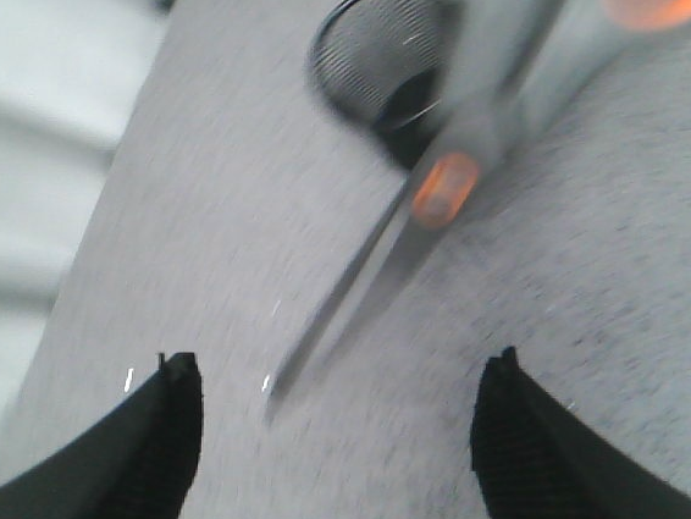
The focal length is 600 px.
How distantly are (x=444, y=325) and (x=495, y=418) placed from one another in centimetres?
25.6

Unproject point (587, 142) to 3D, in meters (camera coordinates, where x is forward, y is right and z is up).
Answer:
(0.352, 0.142, 0.069)

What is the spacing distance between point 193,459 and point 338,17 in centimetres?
26.7

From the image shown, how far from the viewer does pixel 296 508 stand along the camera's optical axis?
1.219 feet

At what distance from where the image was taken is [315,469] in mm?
372

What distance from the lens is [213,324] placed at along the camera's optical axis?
0.425 metres

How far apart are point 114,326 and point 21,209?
110 mm

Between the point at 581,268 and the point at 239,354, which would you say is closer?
the point at 581,268

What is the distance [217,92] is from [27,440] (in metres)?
0.303

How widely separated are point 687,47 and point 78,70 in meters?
0.416

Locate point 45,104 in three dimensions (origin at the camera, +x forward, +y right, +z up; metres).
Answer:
(0.450, -0.225, 0.117)

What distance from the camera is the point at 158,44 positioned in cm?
51.0

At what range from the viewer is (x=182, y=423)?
0.334 feet

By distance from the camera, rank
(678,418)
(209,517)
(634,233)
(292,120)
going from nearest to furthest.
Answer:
1. (678,418)
2. (634,233)
3. (209,517)
4. (292,120)

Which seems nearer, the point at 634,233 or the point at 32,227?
the point at 634,233

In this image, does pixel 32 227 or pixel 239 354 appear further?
pixel 32 227

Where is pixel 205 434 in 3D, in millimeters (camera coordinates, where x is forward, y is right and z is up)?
(407, -93, -115)

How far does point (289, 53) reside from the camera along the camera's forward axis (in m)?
0.454

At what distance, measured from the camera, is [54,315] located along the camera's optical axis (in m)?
0.486

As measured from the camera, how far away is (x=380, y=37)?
1.066ft

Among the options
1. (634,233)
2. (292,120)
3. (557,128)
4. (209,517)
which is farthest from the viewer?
(292,120)

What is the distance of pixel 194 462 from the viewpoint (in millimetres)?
112

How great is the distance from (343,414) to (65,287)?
0.861 feet
